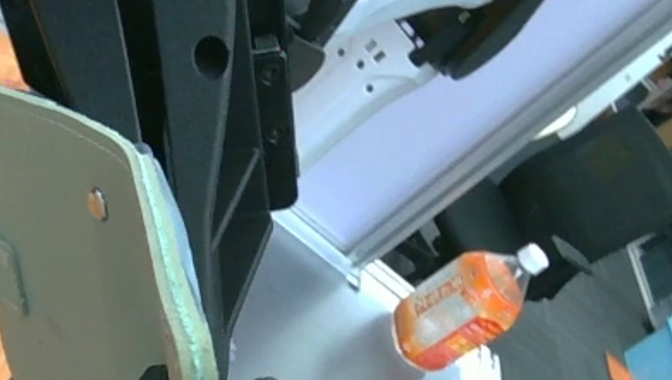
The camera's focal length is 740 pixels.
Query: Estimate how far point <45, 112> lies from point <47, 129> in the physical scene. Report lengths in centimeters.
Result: ~0.3cm.
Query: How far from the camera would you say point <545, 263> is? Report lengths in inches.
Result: ~34.7in.
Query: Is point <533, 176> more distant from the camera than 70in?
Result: Yep.
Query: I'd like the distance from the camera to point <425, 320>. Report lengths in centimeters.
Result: ~92.6cm.
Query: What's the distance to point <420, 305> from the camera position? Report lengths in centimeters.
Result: ~93.8cm.
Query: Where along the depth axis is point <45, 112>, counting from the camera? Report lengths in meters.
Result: ~0.142m.
